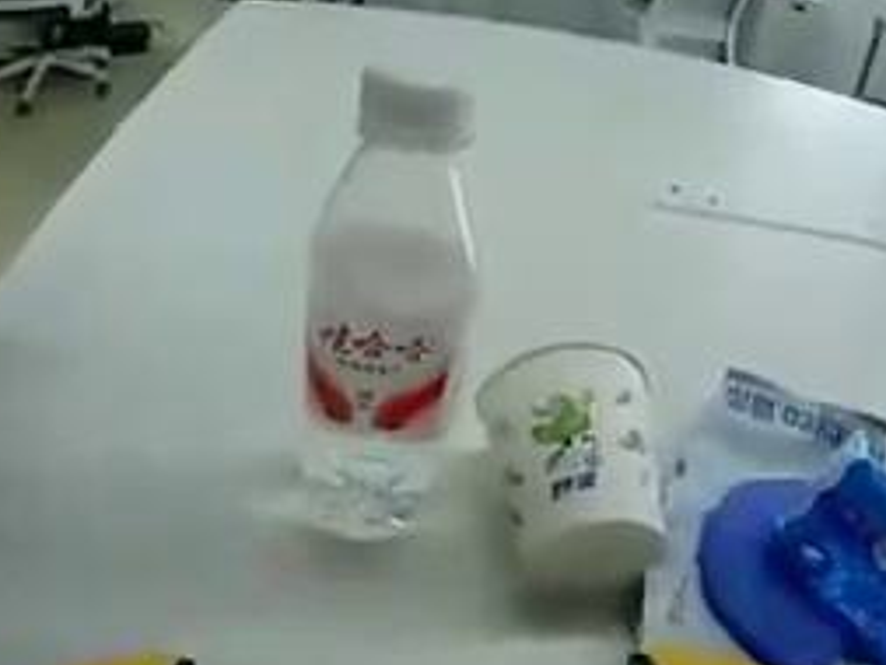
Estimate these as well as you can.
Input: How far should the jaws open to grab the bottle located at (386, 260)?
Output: 4.7 cm
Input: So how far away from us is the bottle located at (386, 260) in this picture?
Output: 20.6 cm
